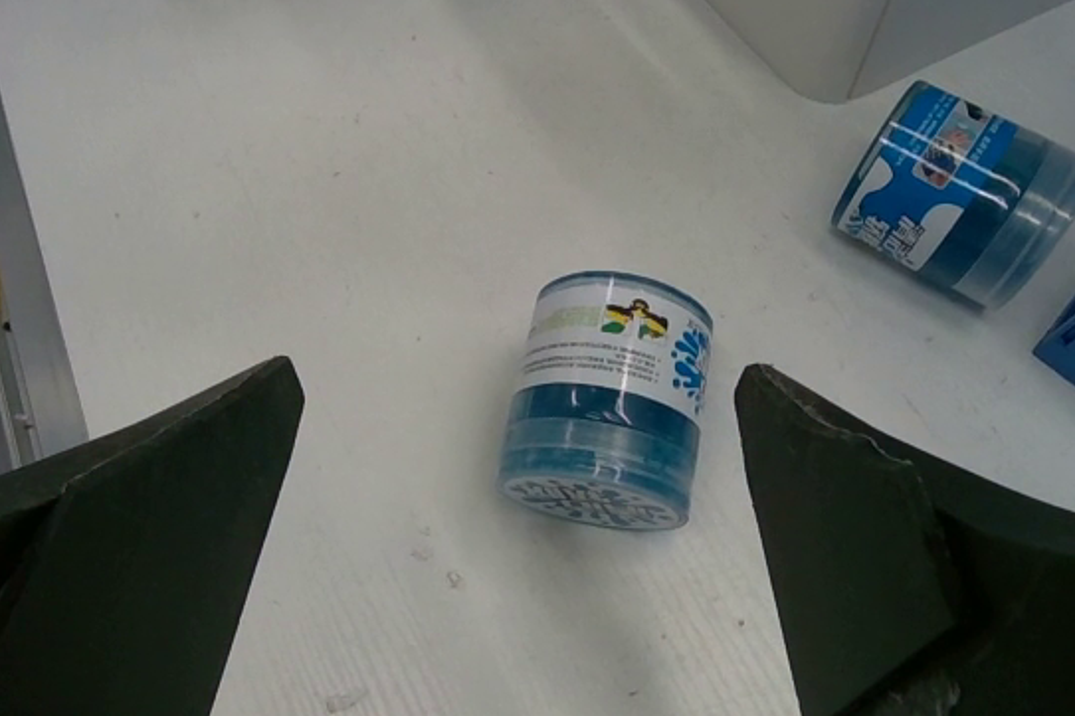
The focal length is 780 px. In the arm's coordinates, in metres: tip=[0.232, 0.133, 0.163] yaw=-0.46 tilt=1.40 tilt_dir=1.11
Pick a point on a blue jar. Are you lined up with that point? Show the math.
Blue jar: pixel (608, 402)
Spot straight below the gripper: (542, 546)
Error right in the picture ≈ 0.022 m
Error up in the picture ≈ 0.030 m
Picture right, in the arm's axes = (cos(yaw), sin(yaw)) = (cos(-0.46), sin(-0.46)) = (0.896, -0.444)
Picture up, in the arm's axes = (-sin(yaw), cos(yaw)) = (0.444, 0.896)
Move = error right * picture right + error up * picture up = 0.022 * (0.896, -0.444) + 0.030 * (0.444, 0.896) = (0.033, 0.017) m
Goal = tip + move = (0.232, 0.133) + (0.033, 0.017) = (0.265, 0.150) m
Distance to move = sqrt(0.033^2 + 0.017^2) = 0.037 m
Lined up (within 0.02 m)? 0.037 >= 0.02, so no
